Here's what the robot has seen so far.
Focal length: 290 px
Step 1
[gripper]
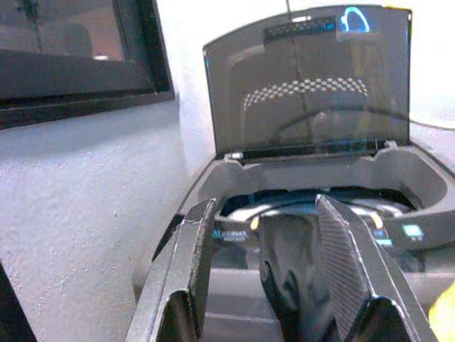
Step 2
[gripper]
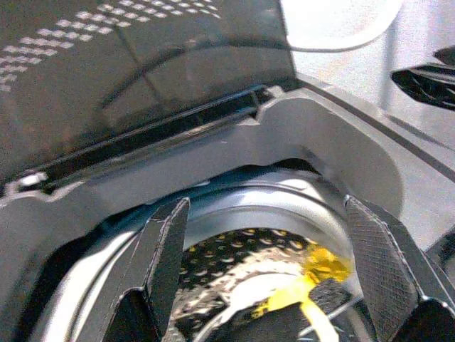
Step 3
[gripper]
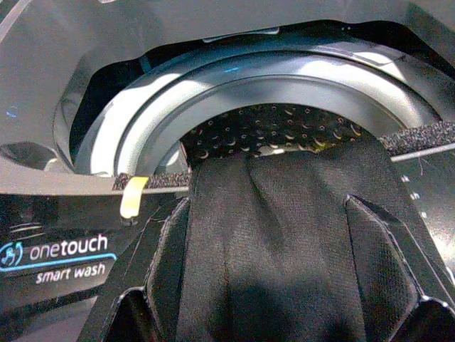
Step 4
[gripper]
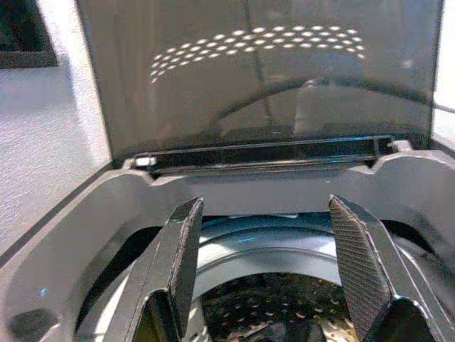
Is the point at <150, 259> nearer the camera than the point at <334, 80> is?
Yes
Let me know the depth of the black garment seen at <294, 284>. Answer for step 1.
I'd say 0.316 m.
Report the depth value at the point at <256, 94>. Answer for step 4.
0.379 m or so.
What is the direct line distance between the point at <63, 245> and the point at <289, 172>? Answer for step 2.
Roughly 0.339 m in a straight line.
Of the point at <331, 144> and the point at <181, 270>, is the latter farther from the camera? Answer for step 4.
No
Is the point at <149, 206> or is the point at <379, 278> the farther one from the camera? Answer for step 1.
That's the point at <149, 206>.
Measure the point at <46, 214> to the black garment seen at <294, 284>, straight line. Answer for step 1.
roughly 0.354 m
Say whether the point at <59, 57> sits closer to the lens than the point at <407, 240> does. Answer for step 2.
No
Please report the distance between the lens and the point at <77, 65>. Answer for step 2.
That's 0.335 m.
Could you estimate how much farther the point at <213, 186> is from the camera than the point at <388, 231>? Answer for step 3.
0.033 m behind.
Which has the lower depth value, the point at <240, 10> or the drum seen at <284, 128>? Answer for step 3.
The point at <240, 10>, I think.
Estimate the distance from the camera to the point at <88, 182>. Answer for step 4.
Around 0.360 m.
